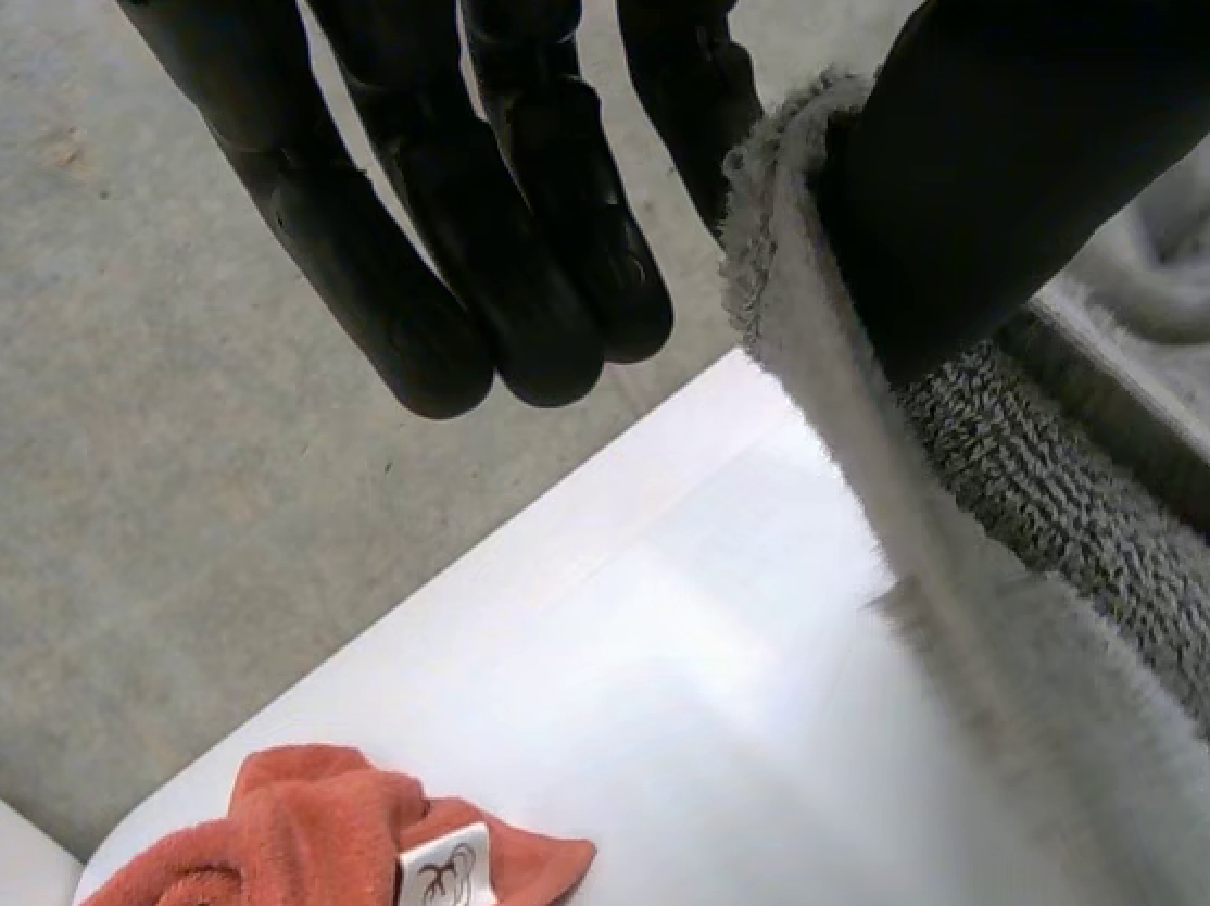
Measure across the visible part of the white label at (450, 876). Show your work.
True size ≈ 3.3 cm
Edge pixels: (403, 883), (487, 872)
Apparent size = √((487 - 403)² + (883 - 872)²) = 85 px
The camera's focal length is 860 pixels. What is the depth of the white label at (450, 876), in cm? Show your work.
Distance from the camera = focal length × true size / apparent size = 860 × 3.3 / 85 = 33.4 cm
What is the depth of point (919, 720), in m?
0.341
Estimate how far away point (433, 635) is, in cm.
62.8
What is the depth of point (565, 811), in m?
0.400
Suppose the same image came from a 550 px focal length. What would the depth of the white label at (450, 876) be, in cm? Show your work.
Distance from the camera = focal length × true size / apparent size = 550 × 3.3 / 85 = 21.4 cm
